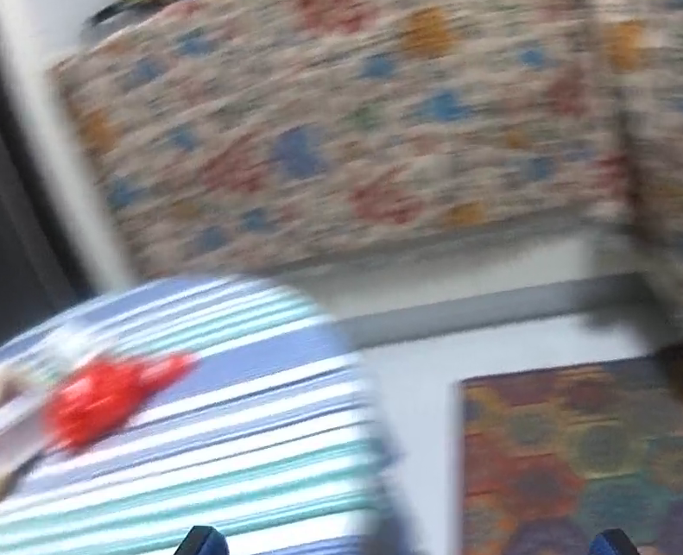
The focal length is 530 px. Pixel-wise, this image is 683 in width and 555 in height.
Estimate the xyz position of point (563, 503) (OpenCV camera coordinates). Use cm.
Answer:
(30.8, 30.8, 63.8)

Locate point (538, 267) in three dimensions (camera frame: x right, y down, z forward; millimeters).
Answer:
(371, -29, 959)

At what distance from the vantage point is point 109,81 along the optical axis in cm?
83.3

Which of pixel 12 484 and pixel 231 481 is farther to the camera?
pixel 12 484

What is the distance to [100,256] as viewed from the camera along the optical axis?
3.138 feet

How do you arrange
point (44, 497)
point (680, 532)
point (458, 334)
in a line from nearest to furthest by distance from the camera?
point (44, 497) → point (680, 532) → point (458, 334)

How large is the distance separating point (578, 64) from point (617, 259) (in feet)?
1.290

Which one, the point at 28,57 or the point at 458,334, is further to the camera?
the point at 458,334

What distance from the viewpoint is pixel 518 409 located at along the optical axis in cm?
83.4

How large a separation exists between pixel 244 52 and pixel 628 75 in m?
0.575

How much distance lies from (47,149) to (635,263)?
1.129 m

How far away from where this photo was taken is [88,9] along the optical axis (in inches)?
37.85

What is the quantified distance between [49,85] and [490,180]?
0.816 metres

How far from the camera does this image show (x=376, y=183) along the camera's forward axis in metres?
0.886

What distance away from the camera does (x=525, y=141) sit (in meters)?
0.817

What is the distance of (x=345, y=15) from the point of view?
0.756 m

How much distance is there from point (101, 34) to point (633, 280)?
46.56 inches

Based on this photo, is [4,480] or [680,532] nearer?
[4,480]

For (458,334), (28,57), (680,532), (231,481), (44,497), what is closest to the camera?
(231,481)

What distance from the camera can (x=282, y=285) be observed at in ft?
3.375

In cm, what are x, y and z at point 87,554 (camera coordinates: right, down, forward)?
(-14.8, 14.3, 24.0)

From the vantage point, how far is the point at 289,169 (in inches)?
35.05

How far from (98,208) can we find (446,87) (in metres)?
0.664
